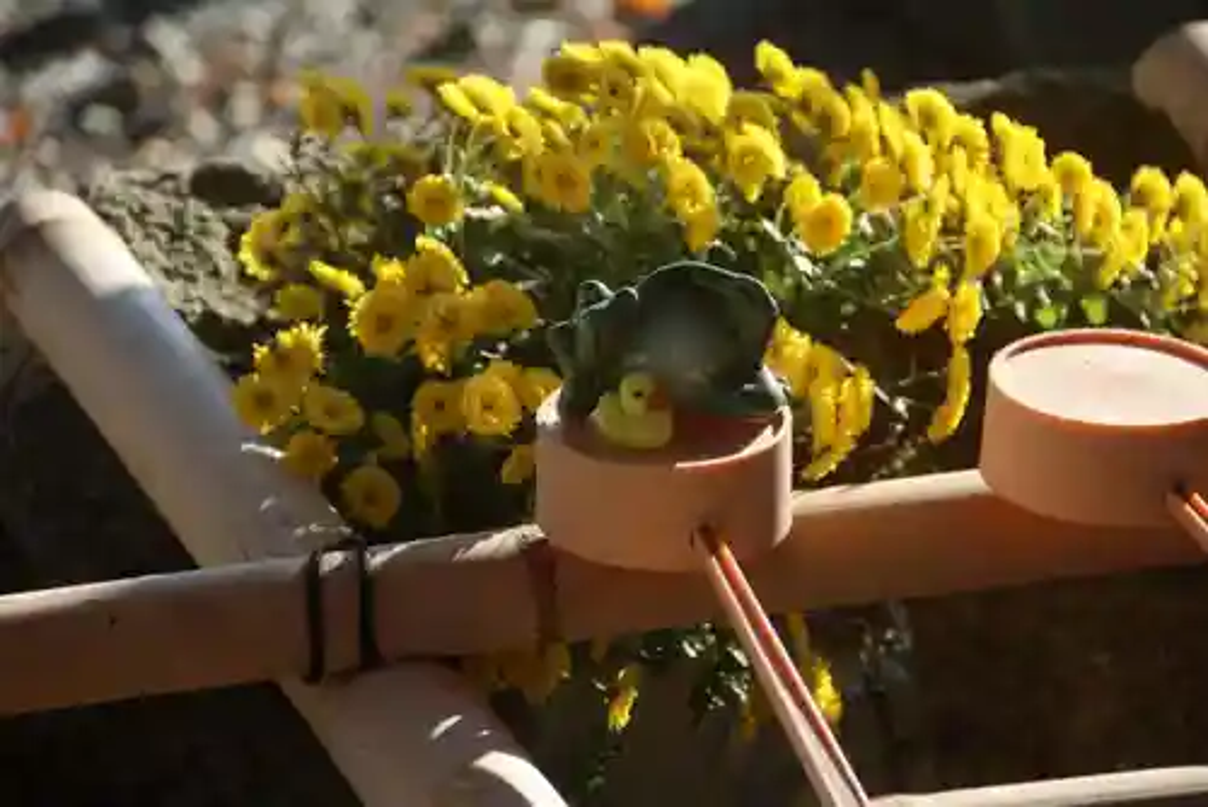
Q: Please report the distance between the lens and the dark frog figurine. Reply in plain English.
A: The picture puts the dark frog figurine at a depth of 105.6 centimeters.
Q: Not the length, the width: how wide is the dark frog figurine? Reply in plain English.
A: The estimated width of the dark frog figurine is 7.3 centimeters.
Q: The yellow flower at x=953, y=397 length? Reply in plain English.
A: The physical length of the yellow flower at x=953, y=397 comes to roughly 3.5 centimeters.
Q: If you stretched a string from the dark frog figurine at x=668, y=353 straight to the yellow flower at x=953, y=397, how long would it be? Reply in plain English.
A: The dark frog figurine at x=668, y=353 and the yellow flower at x=953, y=397 sit about 16.1 centimeters from each other.
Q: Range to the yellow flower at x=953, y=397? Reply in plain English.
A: The camera is separated from the yellow flower at x=953, y=397 by 117.3 centimeters.
